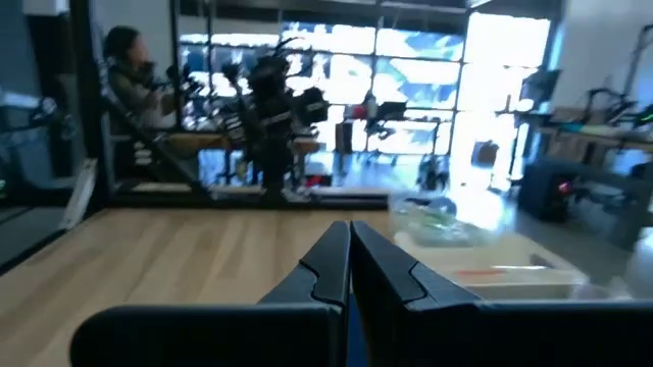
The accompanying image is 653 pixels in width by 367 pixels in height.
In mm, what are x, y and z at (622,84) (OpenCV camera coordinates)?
(3115, -1006, 3429)

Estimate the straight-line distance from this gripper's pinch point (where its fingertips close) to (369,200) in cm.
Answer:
69.9

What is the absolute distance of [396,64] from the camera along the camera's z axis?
4.104 meters

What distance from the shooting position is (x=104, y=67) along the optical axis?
2.095 feet

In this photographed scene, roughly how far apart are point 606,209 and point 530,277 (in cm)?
343.3

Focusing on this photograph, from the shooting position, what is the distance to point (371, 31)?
3970mm

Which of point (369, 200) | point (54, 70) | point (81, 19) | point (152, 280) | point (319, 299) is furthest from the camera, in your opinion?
point (54, 70)

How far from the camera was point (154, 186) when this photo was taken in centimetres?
86.2

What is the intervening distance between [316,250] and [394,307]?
1.02 inches

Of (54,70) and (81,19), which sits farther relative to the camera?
(54,70)

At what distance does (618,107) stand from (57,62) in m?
4.988

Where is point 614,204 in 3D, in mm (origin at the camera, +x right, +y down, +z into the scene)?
(2525, 209, 2856)

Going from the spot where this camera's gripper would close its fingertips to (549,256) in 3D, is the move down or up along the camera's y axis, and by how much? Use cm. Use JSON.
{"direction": "down", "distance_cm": 8.0}

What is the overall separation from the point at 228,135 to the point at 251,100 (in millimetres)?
75

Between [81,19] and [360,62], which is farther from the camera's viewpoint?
[360,62]

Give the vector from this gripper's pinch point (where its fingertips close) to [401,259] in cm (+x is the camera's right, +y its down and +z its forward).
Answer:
(0.7, 0.0, -3.3)

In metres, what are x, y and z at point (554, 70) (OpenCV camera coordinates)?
(2.496, -1.191, 3.565)

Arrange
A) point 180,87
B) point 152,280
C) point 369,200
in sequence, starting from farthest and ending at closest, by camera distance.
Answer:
1. point 180,87
2. point 369,200
3. point 152,280

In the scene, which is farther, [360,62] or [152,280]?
[360,62]

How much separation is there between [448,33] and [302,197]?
4.087 m

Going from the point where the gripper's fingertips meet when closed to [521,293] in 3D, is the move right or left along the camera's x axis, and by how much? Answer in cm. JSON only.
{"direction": "right", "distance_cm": 19.7}

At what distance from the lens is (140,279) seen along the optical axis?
0.459 metres

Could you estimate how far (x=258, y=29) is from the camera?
3.773 m

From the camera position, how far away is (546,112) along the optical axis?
145.76 inches

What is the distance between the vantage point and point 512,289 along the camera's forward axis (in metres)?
0.345

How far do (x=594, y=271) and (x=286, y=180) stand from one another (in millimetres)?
2493

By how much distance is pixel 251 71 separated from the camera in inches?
22.82
